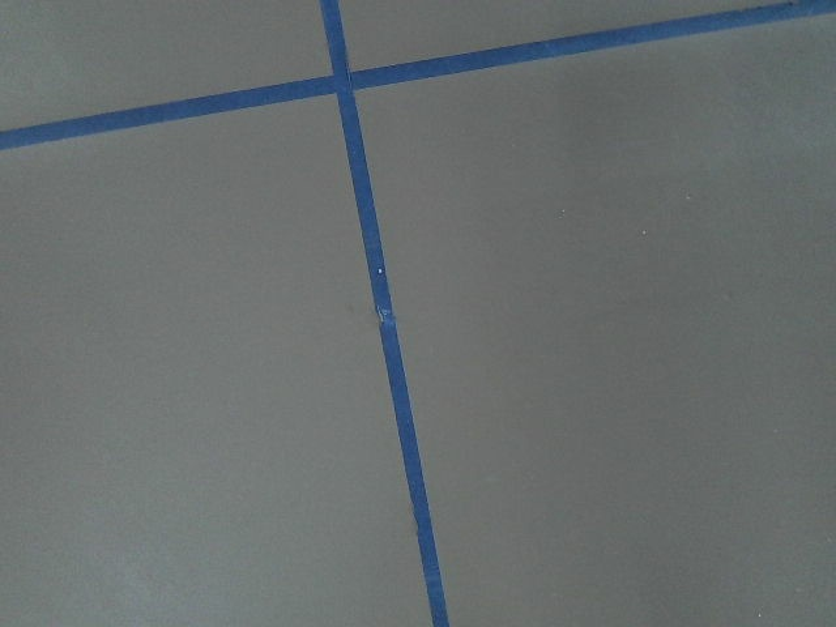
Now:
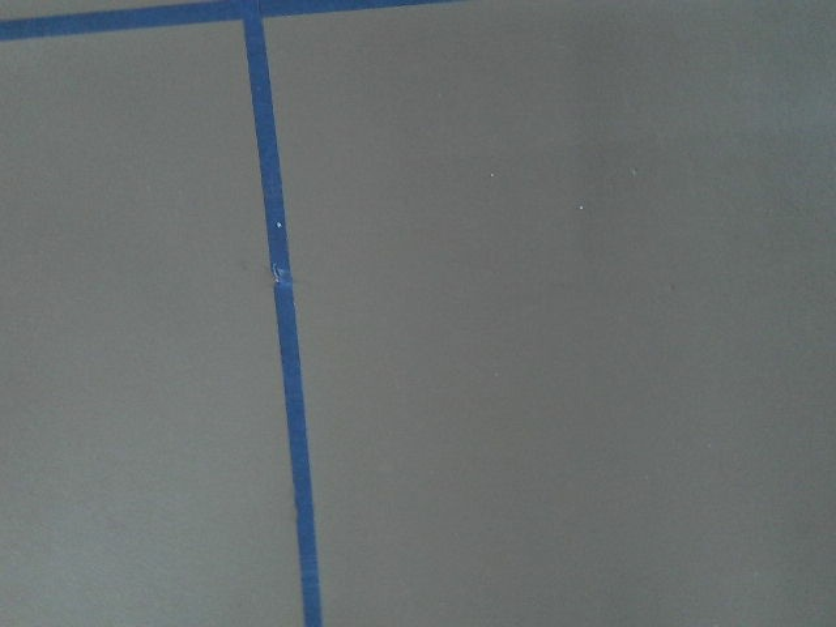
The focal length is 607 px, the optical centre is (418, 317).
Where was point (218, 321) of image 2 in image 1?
[332, 361]
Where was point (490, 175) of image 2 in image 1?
[563, 211]
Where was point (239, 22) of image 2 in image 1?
[334, 96]
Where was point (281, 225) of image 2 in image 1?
[382, 271]
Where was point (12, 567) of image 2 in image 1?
[160, 597]
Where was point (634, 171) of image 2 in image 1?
[688, 197]
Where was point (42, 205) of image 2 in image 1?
[170, 271]
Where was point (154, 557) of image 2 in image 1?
[288, 576]
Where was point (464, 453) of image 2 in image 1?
[557, 459]
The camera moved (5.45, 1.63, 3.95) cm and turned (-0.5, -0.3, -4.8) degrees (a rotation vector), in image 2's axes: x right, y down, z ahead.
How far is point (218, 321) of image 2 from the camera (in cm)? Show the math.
Match in image 1: (332, 361)
Lens distortion: small
With the camera's turn undone = (332, 361) rotated by (0.5, 0.3, 4.8) degrees = (332, 348)
Shift in x = 332 - 218 = 114 px
Pixels from centre = 332 - 418 = -86 px
Depth = (focal length * move right - pixels from centre * move ahead) / shift = (607 * 5.45 - (-86) * 3.95) / 114 = (3308.15 - (-339.7)) / 114 = 3647.85 / 114 = 32.0 cm
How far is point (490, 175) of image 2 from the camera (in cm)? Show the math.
Match in image 1: (563, 211)
Lens distortion: small
With the camera's turn undone = (563, 211) rotated by (0.5, 0.3, 4.8) degrees = (575, 218)
Shift in x = 575 - 490 = 85 px
Pixels from centre = 575 - 418 = 157 px
Depth = (focal length * move right - pixels from centre * move ahead) / shift = (607 * 5.45 - 157 * 3.95) / 85 = (3308.15 - 620.15) / 85 = 2688 / 85 = 31.6 cm
